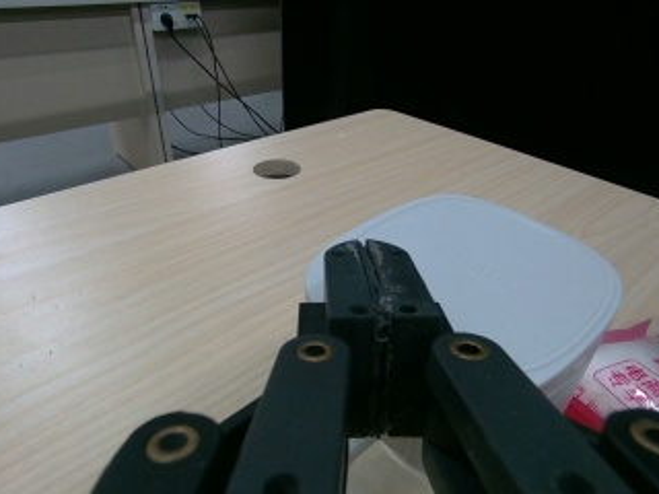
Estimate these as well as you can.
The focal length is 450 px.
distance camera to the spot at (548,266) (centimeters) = 12.1
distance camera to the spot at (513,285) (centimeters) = 11.2
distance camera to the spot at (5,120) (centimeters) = 126.9
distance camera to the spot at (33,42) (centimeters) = 123.3
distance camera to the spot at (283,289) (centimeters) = 30.3
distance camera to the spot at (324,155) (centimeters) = 50.0
